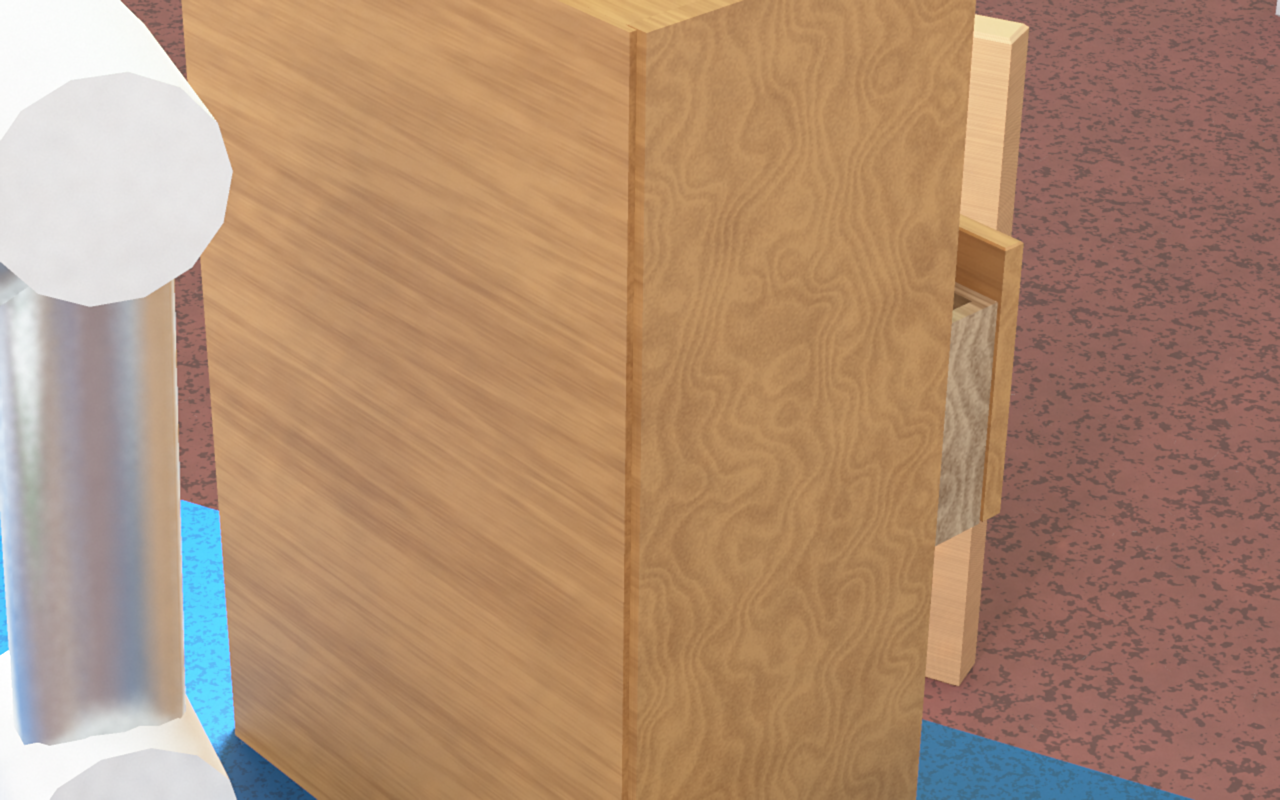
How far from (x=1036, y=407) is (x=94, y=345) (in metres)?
2.196

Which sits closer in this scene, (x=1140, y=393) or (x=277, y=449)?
(x=277, y=449)

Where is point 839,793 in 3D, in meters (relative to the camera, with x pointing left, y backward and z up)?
(-0.091, -1.309, -0.180)

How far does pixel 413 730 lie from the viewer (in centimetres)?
132.2

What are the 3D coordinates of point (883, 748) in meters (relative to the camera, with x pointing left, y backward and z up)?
(-0.113, -1.319, -0.161)

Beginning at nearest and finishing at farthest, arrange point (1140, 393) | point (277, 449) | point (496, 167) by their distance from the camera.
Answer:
point (496, 167) → point (277, 449) → point (1140, 393)

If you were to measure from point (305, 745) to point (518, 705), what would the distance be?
0.663 ft

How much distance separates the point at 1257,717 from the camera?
106.13 inches

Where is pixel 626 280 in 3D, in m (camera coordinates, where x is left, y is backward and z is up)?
(0.005, -1.084, 0.045)

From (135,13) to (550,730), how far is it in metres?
3.097

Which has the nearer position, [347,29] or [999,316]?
[347,29]

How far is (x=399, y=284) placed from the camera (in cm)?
120.5

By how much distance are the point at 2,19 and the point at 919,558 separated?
468 mm

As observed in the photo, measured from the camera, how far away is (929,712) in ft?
8.847

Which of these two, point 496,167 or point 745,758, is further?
point 745,758

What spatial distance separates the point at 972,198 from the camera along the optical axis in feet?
8.141

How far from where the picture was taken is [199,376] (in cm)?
323.8

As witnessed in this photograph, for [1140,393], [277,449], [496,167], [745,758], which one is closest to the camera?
[496,167]

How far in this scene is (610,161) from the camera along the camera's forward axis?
1.067 m

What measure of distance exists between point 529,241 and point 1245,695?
1.754 m

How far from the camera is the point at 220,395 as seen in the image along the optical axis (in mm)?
1355

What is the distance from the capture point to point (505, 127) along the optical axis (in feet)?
3.641

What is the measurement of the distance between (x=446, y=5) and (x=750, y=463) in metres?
0.224
